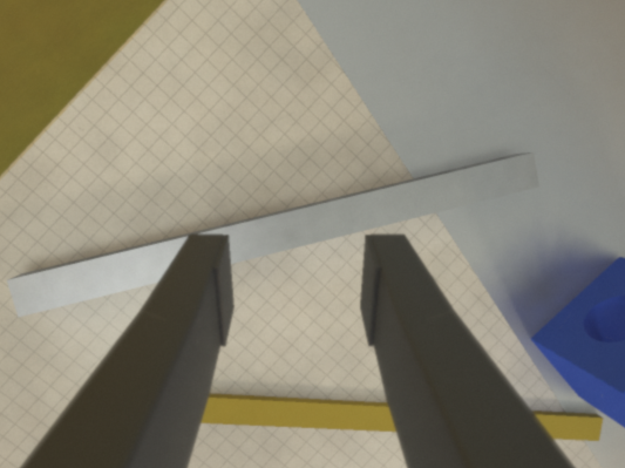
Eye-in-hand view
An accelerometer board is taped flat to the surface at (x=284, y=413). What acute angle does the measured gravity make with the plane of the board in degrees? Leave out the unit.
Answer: 90
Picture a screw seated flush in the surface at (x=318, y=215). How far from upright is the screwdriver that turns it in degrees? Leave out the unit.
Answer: 0
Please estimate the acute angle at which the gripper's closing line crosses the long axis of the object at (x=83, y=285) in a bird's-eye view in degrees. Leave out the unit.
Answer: 13
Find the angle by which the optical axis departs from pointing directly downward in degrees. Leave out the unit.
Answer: 11
